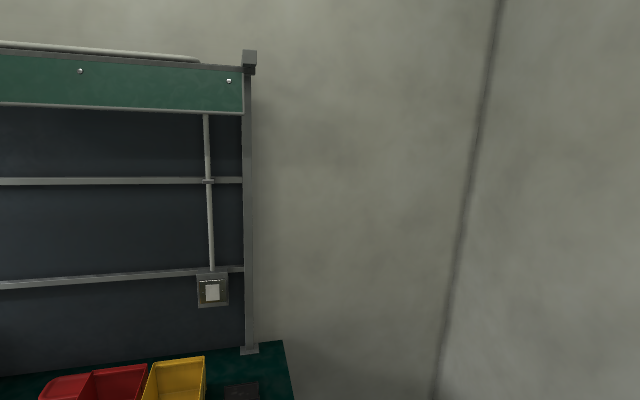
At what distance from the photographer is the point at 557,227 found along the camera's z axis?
1009 millimetres

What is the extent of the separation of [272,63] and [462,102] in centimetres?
75.3

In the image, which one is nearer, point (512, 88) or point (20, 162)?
point (20, 162)

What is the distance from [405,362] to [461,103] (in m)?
1.218

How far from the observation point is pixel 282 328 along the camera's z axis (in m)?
1.357

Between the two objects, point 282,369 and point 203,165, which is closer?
point 203,165

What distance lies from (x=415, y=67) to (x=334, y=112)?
0.348 m

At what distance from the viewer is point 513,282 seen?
117.5 cm

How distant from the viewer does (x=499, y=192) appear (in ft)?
4.032

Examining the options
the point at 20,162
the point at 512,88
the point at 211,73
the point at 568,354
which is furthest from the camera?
the point at 512,88

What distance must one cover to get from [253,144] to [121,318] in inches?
29.32

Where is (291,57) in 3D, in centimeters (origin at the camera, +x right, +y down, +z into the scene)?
(-9.5, -47.7, 108.4)

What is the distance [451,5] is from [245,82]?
803 millimetres

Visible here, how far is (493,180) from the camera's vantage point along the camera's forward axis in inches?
49.46

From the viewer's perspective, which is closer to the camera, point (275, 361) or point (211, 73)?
point (211, 73)

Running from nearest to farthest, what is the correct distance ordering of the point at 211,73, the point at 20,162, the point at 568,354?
1. the point at 211,73
2. the point at 20,162
3. the point at 568,354

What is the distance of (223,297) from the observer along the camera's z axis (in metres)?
1.110

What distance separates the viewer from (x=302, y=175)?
3.944ft

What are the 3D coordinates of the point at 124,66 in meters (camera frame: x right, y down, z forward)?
(-0.402, -0.274, 0.667)

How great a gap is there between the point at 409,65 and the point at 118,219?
112.3cm

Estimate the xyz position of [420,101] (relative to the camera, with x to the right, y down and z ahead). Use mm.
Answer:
(384, -376, 1238)

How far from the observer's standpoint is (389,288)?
1437 millimetres

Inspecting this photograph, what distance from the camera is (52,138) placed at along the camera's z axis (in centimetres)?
91.9
